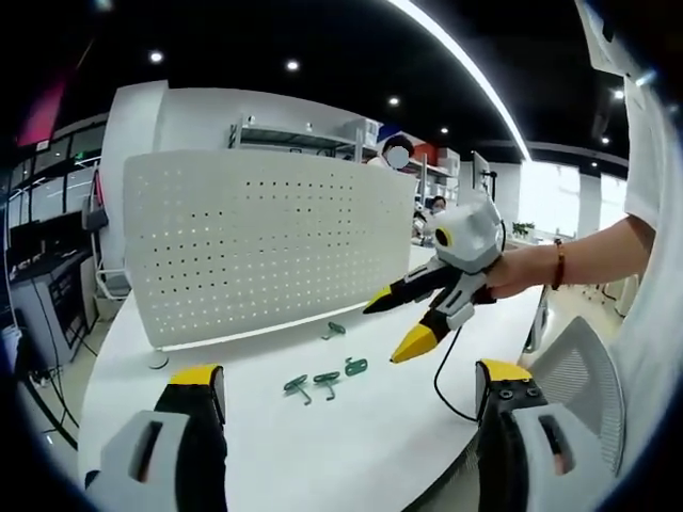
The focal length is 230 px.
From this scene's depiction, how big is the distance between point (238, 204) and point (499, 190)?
20.369 feet

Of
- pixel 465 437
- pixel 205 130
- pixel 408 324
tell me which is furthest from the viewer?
pixel 205 130

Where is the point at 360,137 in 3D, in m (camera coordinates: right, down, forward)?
(0.165, -1.586, 2.575)

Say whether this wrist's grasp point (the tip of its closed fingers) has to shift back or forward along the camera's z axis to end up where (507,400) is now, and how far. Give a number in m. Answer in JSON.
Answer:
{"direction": "back", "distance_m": 0.065}

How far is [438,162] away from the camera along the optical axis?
4629mm

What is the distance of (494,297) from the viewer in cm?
24.5

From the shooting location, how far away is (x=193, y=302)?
34.7 cm

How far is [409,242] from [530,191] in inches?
225.20

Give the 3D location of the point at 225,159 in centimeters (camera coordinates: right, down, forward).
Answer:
(-21.3, -17.8, 32.5)

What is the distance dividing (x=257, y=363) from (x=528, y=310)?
31.09 inches

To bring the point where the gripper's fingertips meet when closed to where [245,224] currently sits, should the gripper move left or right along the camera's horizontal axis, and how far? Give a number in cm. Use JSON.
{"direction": "left", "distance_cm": 18.3}

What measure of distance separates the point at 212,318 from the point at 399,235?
0.525 meters

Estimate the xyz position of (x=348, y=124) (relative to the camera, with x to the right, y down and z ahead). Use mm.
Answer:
(16, -1989, 2851)

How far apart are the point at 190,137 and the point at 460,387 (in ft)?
10.021

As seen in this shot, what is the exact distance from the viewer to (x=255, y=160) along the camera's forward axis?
0.358 metres

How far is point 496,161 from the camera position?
14.840 ft

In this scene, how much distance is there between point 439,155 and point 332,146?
10.110ft

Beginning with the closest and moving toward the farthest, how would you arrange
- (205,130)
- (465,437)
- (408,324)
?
(465,437) → (408,324) → (205,130)

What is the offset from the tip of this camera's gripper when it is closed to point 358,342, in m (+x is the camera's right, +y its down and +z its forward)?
(0.025, 0.117, 0.317)

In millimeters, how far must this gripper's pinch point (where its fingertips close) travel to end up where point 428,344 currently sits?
115

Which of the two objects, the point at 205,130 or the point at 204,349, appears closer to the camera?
the point at 204,349

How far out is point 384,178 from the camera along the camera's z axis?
0.554 m

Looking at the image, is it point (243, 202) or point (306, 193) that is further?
point (306, 193)

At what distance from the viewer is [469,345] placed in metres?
0.419

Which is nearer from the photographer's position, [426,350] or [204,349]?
[426,350]

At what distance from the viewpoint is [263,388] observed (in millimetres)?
295

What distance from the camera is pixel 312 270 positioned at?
491 mm
